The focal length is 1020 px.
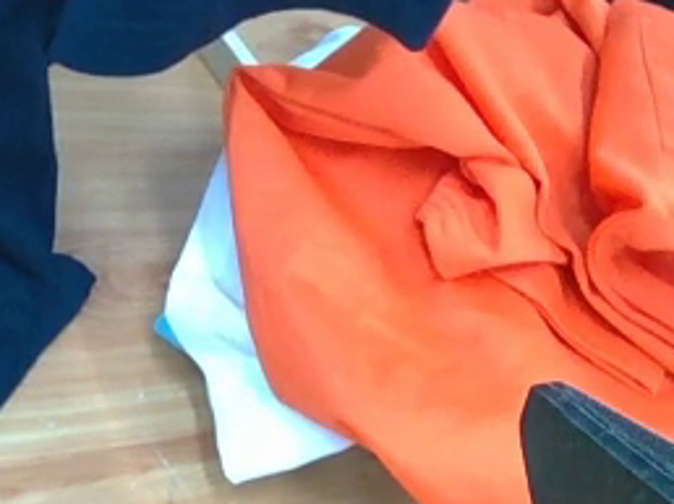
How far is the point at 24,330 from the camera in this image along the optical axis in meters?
0.432

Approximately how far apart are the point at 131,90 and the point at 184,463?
231 mm

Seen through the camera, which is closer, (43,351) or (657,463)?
(657,463)

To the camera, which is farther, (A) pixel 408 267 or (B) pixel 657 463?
(A) pixel 408 267

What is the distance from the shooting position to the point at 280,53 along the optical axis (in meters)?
0.658

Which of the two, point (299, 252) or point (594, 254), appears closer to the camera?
point (299, 252)

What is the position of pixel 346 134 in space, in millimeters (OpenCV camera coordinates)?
(3, -48, 420)

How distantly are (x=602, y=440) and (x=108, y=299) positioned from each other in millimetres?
377

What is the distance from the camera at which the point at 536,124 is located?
0.442 meters

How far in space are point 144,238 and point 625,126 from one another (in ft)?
0.758

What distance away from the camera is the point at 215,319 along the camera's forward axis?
42.1 centimetres

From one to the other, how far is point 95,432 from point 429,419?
0.481 feet

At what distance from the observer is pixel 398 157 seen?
427mm

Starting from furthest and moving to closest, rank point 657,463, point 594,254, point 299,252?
point 594,254, point 299,252, point 657,463

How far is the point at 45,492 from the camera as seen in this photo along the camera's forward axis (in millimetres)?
399

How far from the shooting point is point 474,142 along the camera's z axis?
1.343 feet

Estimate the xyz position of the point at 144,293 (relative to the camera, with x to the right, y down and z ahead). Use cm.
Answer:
(-9.3, 2.0, 48.6)

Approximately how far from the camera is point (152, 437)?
438 mm

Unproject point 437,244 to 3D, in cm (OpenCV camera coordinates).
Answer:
(3.8, -0.3, 40.5)

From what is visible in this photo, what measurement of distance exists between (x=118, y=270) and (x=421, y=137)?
0.169 m

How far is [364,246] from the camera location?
0.408m

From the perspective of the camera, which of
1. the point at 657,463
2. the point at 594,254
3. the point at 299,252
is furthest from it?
the point at 594,254

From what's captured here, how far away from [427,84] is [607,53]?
4.32 inches
